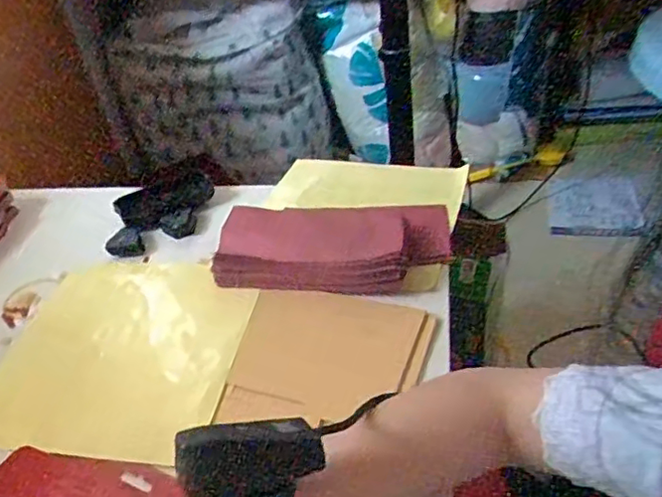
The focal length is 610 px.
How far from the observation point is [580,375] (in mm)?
367

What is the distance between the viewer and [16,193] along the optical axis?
0.767 m

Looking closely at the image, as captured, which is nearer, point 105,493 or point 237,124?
point 105,493

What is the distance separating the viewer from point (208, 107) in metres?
1.479

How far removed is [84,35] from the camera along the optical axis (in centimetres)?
132.8

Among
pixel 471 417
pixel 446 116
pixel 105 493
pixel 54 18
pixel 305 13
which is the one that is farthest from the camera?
pixel 446 116

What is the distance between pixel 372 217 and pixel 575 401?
0.332 meters

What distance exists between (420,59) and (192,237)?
102.6 cm

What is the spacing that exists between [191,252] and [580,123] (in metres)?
1.323

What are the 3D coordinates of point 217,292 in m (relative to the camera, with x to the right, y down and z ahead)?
(-0.112, 0.044, 0.596)

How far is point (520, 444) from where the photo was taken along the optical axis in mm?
370

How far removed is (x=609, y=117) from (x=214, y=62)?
105.1cm

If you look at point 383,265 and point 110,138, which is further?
point 110,138

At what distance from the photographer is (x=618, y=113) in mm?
1632

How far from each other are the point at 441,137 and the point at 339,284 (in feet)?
3.689

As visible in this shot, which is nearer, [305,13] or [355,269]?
[355,269]

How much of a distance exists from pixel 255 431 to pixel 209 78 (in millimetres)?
1233

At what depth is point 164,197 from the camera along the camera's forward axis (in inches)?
27.92

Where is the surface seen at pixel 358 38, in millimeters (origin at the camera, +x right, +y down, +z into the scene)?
(66, -509, 1467)

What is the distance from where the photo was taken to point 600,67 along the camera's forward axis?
1555 millimetres

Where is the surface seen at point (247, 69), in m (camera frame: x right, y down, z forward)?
(-0.193, -0.411, 1.389)

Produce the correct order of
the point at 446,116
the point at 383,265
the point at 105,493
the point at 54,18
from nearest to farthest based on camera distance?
the point at 105,493 < the point at 383,265 < the point at 54,18 < the point at 446,116

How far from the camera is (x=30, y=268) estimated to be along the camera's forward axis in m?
0.806
